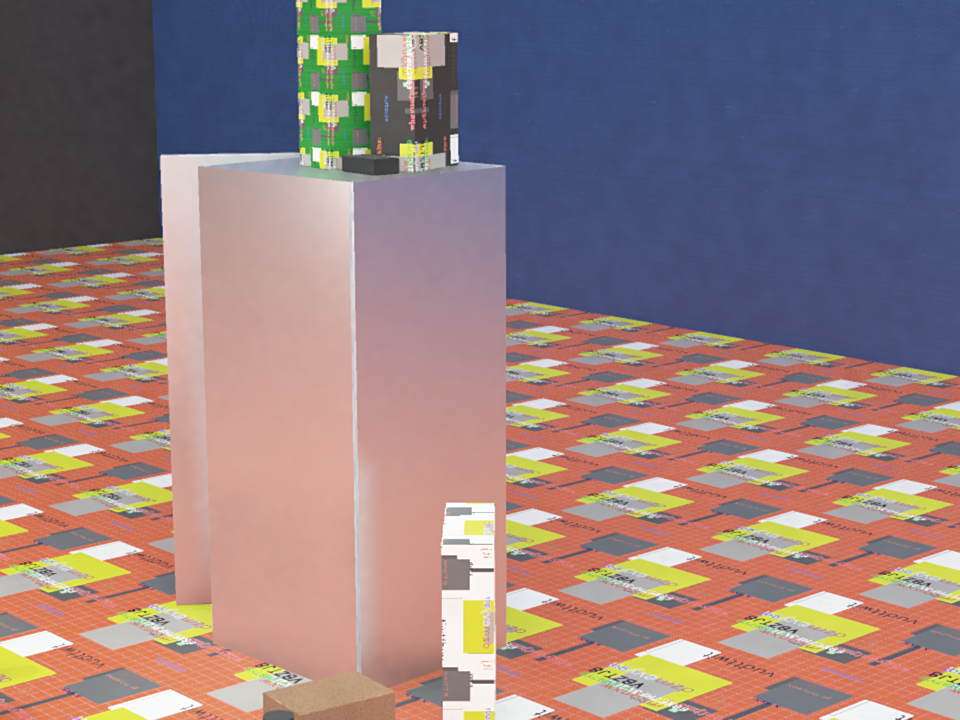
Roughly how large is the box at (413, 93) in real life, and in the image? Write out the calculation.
Actual span ≈ 15.6 cm
Edge pixels: (413, 32), (413, 171)
Span in the image = 171 - 32 = 139 px
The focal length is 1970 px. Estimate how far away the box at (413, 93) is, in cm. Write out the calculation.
Depth = focal length * actual span / span in the image = 1970 * 15.6 / 139 = 221.1 cm
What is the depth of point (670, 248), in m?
4.563
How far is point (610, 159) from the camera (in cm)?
466.8
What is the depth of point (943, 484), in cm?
317.9
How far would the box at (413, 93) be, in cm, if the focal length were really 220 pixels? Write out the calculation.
Depth = focal length * actual span / span in the image = 220 * 15.6 / 139 = 24.7 cm
